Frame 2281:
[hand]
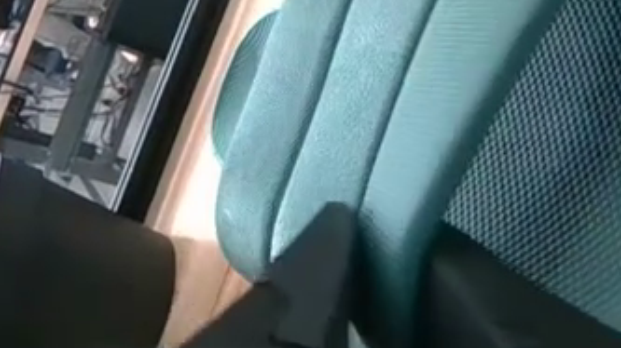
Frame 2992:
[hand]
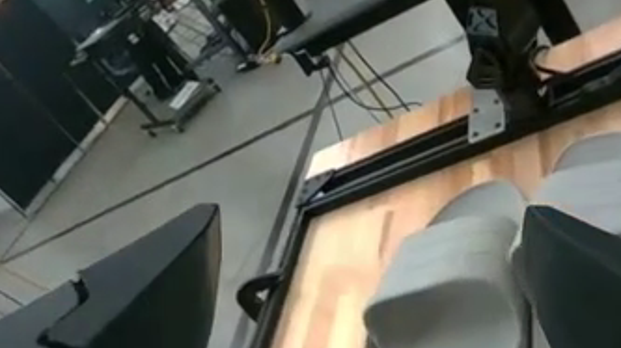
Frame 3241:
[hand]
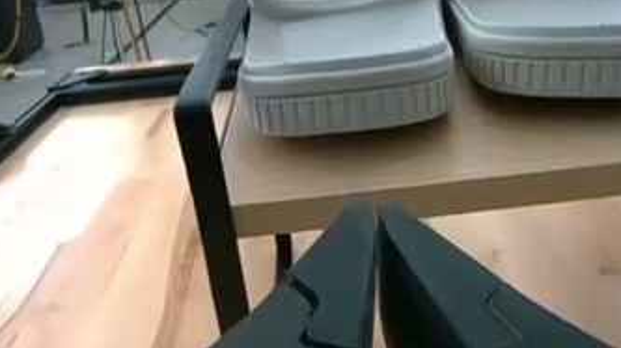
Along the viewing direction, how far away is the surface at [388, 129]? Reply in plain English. The camera is 0.226 m from the surface at [388, 129].
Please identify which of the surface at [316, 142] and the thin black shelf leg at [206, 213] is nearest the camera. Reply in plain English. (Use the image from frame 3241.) The thin black shelf leg at [206, 213] is the nearer one.
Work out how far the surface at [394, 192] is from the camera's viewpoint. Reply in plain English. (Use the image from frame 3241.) 0.200 m from the camera.
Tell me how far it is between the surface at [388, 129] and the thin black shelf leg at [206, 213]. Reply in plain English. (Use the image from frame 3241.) About 0.077 m.
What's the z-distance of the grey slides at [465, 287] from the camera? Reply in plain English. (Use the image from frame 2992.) That's 0.362 m.
